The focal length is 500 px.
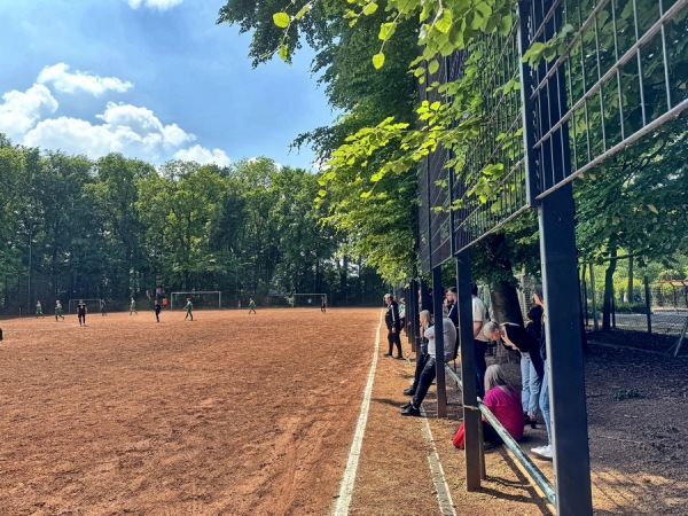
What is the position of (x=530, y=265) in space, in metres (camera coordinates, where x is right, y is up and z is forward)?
(4.07, -0.16, 11.01)

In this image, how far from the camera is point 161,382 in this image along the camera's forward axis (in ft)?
36.7

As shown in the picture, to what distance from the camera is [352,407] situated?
8.38 m

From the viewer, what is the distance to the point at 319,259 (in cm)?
7081

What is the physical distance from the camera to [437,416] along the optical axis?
25.2 feet

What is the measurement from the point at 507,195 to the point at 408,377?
9229 mm

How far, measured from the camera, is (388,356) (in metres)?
15.1

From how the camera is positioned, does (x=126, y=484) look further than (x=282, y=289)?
No

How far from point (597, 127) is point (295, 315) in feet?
127

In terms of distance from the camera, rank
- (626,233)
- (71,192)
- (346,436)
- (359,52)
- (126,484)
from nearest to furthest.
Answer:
(126,484), (346,436), (626,233), (359,52), (71,192)

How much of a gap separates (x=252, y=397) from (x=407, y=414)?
10.3 feet

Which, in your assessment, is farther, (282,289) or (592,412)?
(282,289)

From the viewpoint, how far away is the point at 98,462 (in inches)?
231

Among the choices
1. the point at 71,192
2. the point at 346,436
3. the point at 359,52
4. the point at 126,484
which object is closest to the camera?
the point at 126,484

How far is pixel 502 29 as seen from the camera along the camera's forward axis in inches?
80.0

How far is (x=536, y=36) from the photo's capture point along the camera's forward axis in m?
2.01

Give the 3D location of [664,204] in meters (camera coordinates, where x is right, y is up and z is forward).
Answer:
(4.58, 0.76, 7.20)

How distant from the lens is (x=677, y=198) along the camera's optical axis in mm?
7145

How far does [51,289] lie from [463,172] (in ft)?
223

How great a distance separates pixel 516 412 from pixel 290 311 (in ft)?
152

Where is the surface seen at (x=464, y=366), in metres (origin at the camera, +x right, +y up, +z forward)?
(1.16, -1.04, 4.84)

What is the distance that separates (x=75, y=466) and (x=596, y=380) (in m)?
8.92

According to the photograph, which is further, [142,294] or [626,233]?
[142,294]
